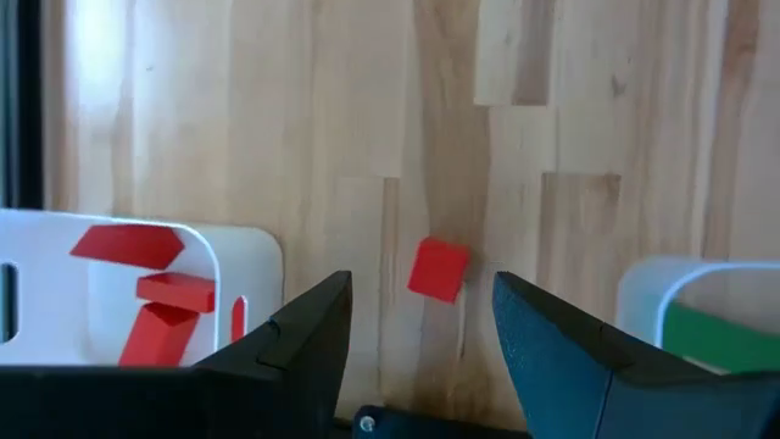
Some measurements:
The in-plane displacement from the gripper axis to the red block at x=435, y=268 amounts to 1.5 centimeters right and 5.0 centimeters down.
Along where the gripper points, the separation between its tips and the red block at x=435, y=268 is 11.4 centimeters.
